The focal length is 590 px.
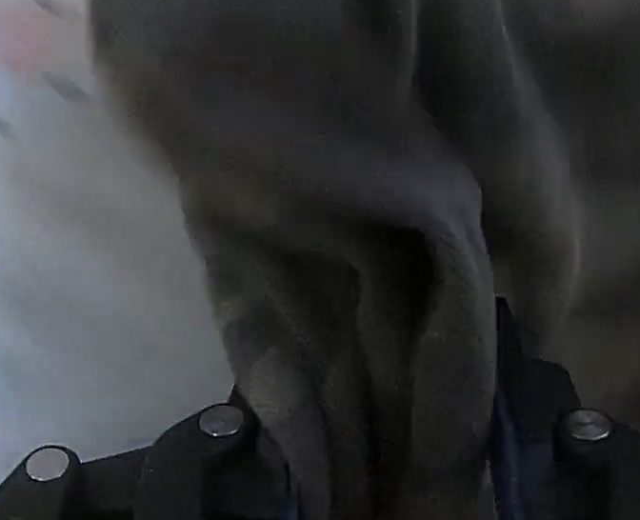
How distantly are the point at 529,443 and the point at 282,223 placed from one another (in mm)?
54

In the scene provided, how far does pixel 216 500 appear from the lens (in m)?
0.077

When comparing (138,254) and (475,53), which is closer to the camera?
(475,53)

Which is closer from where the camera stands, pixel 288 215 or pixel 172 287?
pixel 288 215

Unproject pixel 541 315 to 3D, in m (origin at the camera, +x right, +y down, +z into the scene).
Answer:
(0.051, 0.014, 0.131)

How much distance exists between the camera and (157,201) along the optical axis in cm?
15.3

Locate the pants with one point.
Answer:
[496,49]

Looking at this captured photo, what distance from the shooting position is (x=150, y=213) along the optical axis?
15.3cm

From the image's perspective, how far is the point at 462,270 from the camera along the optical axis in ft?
0.313

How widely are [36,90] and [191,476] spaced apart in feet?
0.363

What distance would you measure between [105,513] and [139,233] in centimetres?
8.9

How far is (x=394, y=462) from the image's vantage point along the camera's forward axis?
0.103 metres

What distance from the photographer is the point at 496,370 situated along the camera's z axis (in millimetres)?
97

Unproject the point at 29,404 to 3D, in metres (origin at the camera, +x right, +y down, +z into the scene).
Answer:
(-0.077, 0.040, 0.139)

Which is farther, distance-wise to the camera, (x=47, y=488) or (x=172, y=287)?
(x=172, y=287)

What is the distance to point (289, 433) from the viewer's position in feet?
0.295

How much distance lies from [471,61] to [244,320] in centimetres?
6.8

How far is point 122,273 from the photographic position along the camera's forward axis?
0.150 metres
